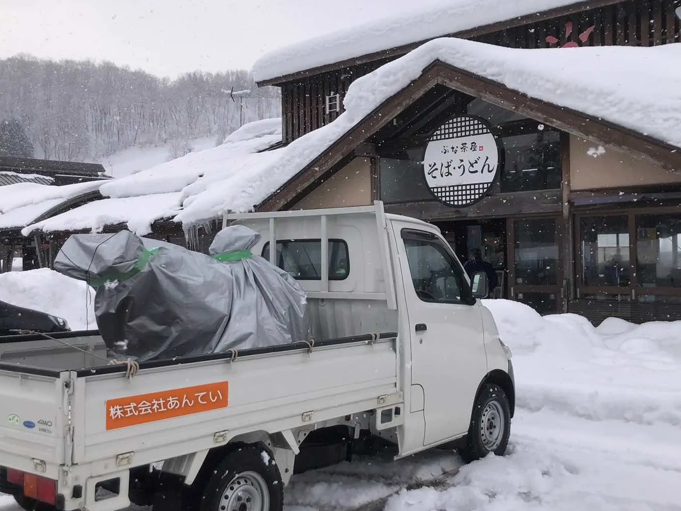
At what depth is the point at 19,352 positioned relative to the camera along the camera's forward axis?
4.86 metres

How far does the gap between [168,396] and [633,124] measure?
8136mm

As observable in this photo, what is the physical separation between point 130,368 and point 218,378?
611 mm

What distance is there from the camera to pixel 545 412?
8012 millimetres

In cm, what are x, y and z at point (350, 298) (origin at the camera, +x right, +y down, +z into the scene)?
(8, 35, 552)

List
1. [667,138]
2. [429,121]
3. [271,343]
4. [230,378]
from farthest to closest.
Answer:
[429,121]
[667,138]
[271,343]
[230,378]

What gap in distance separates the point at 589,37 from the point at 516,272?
4.95 m

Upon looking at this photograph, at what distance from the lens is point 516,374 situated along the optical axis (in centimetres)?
904

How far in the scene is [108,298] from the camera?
14.4 ft

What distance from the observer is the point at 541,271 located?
40.7 ft

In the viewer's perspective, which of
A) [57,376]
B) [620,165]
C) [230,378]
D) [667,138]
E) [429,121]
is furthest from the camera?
[429,121]

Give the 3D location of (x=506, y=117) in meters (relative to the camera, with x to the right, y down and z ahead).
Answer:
(3.02, -2.51, 12.71)

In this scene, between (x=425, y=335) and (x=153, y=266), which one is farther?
(x=425, y=335)

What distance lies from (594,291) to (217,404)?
30.4 feet

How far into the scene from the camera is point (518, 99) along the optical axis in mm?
10787

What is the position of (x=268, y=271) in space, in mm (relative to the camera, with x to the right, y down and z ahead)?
(-538, 119, 5097)

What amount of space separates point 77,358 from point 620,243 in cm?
924

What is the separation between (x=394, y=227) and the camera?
5362 millimetres

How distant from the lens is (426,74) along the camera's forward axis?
11765mm

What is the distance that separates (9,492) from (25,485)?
1.97ft

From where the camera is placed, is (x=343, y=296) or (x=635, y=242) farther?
(x=635, y=242)

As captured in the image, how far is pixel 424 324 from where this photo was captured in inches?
214

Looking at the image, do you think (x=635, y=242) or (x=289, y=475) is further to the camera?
(x=635, y=242)
